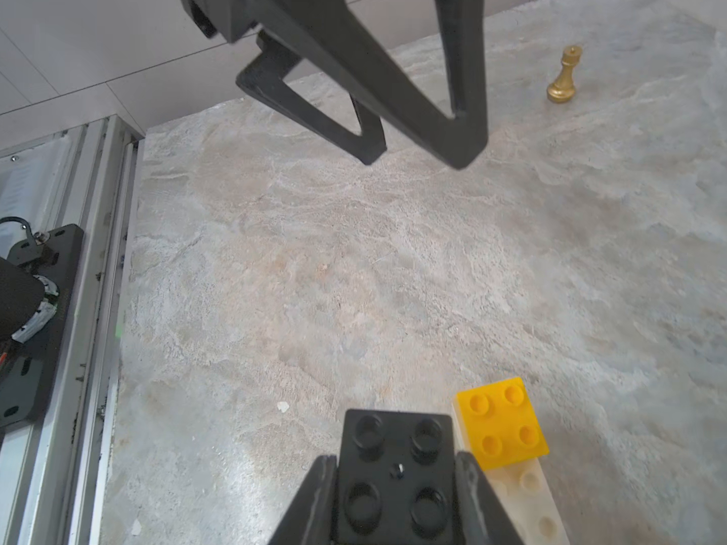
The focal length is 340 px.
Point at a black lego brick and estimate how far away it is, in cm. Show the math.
Position in the image: (396, 464)
Edges: (337, 476), (453, 484)
Size in pixels = sqrt((453 - 337)^2 + (484 - 476)^2) = 116 px
Actual size ≈ 2.8 cm
Depth = focal length * actual size / size in pixels = 340 * 2.8 / 116 = 8.2 cm
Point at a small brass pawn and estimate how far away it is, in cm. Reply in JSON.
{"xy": [561, 91], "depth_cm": 37.8}
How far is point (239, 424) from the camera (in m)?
0.248
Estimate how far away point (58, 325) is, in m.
0.309
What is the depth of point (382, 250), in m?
0.313
